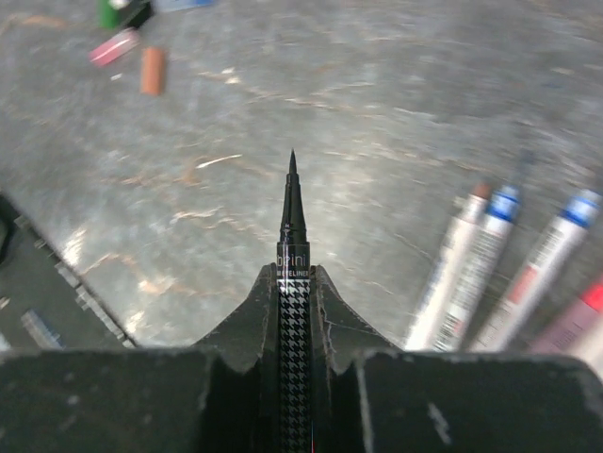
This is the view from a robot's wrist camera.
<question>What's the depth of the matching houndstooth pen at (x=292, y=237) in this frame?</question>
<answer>11.9 cm from the camera.</answer>
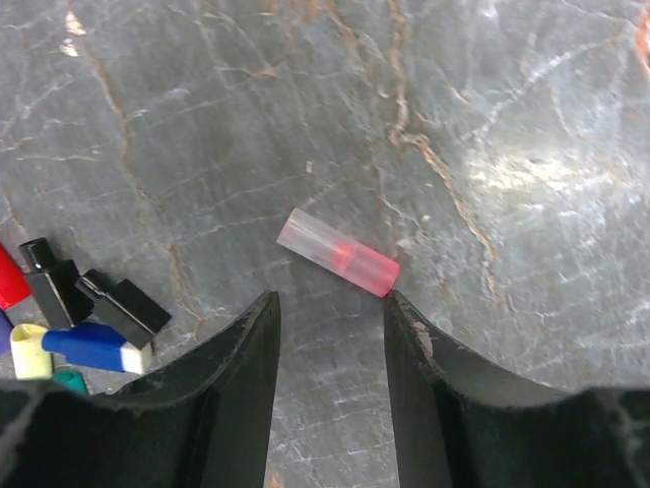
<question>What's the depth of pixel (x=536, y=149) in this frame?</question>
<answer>12.6 cm from the camera.</answer>
